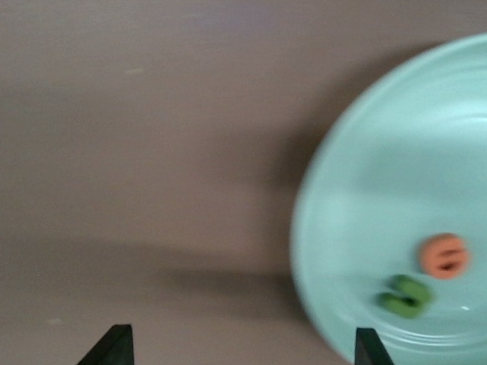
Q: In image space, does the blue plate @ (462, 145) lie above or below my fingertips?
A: In the photo, the blue plate @ (462, 145) is above the fingertips.
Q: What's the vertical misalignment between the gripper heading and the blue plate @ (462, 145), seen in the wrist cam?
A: Seen from the wrist camera, the blue plate sits off the gripper axis vertically, at 83 millimetres up.
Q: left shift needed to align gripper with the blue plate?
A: no
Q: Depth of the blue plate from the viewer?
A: The estimated depth of the blue plate from the camera is 199 millimetres.
